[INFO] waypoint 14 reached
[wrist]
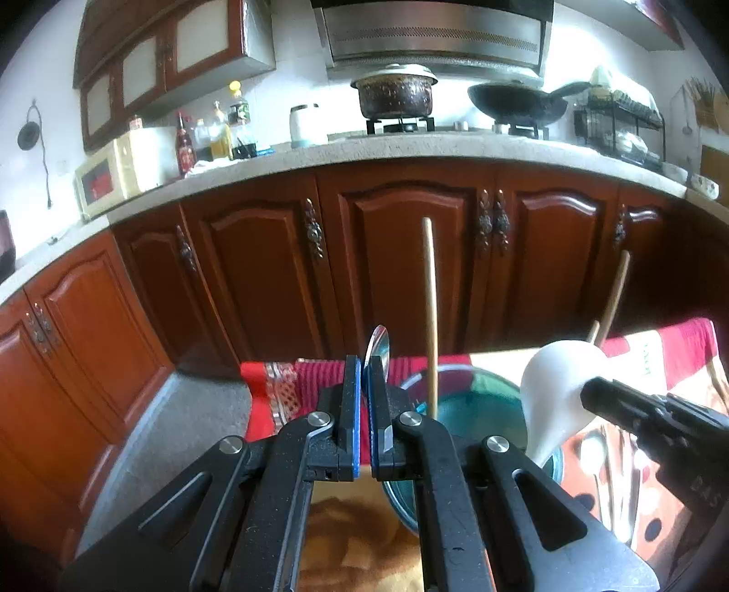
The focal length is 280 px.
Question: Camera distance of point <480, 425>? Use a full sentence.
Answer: The depth at point <480, 425> is 18.1 cm.

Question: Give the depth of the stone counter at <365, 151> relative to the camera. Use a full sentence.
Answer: Relative to the camera, the stone counter at <365, 151> sits at a depth of 52.0 cm.

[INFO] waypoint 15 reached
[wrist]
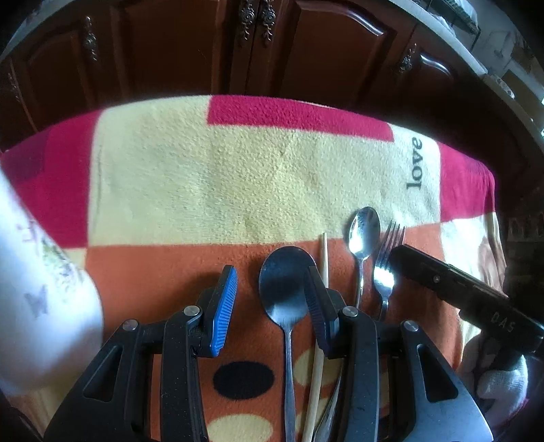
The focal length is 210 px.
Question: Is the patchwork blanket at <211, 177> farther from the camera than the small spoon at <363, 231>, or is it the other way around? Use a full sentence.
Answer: Of the patchwork blanket at <211, 177> and the small spoon at <363, 231>, the more distant from the viewpoint is the small spoon.

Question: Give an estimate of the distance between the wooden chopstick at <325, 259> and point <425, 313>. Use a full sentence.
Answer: A straight line from the wooden chopstick at <325, 259> to point <425, 313> would be 11.6 cm long.

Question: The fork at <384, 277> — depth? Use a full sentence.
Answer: Along the camera's viewing axis, the fork at <384, 277> is 15.0 cm out.

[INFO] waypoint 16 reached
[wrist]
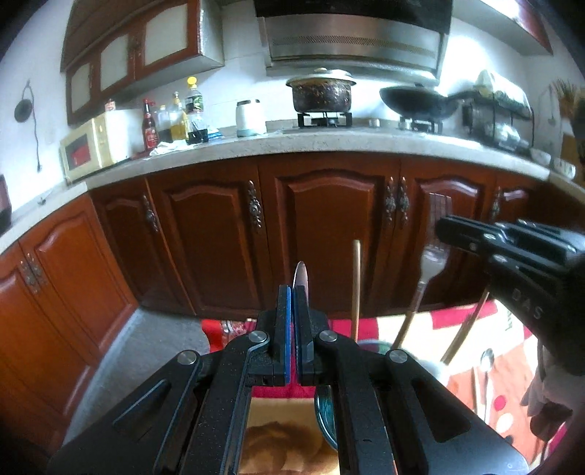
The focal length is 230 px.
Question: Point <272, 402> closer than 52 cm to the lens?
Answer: Yes

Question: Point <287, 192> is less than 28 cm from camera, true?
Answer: No

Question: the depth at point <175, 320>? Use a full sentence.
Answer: Point <175, 320> appears at a camera distance of 102.5 cm.

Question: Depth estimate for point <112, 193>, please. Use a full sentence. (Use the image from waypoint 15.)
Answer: Along the camera's viewing axis, point <112, 193> is 11.9 cm out.

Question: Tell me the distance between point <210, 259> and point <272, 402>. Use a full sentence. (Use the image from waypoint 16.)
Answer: Measured in 3D, the distance from point <210, 259> to point <272, 402> is 60.7 cm.

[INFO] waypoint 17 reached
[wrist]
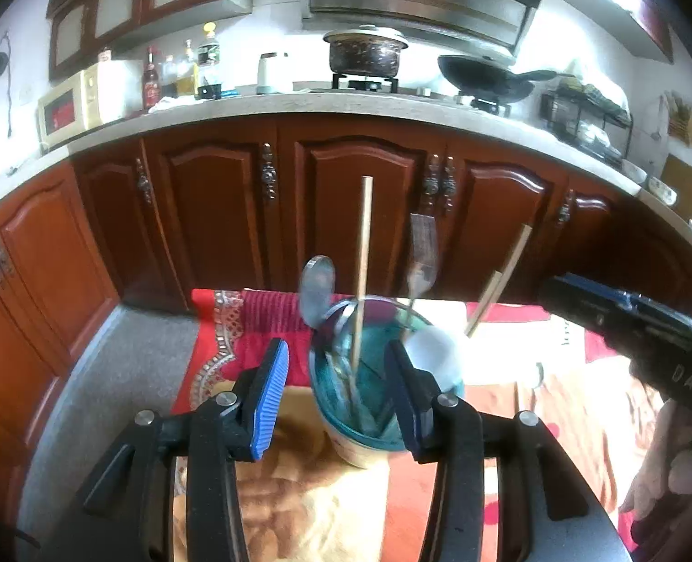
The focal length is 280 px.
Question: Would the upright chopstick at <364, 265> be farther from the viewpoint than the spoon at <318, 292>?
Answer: Yes

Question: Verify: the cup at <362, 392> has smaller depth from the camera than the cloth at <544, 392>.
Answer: Yes

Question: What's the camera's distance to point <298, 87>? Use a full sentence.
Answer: In this image, the depth of point <298, 87> is roughly 89.8 cm.

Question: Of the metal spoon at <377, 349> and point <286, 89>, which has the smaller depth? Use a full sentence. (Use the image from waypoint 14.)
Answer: Between the metal spoon at <377, 349> and point <286, 89>, the lens is nearest to the metal spoon at <377, 349>.

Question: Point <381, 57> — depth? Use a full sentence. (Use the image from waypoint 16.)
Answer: Measured from the camera, point <381, 57> is 74.3 cm away.

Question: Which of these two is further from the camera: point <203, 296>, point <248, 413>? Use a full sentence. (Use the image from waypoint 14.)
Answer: Of point <203, 296> and point <248, 413>, the one farther from the camera is point <248, 413>.

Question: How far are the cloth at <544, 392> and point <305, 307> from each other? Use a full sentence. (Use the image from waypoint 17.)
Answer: Between the cloth at <544, 392> and point <305, 307>, the distance is 36.1 cm.

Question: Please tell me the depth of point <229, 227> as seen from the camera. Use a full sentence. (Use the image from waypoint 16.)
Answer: The camera's distance to point <229, 227> comes out to 70.5 cm.

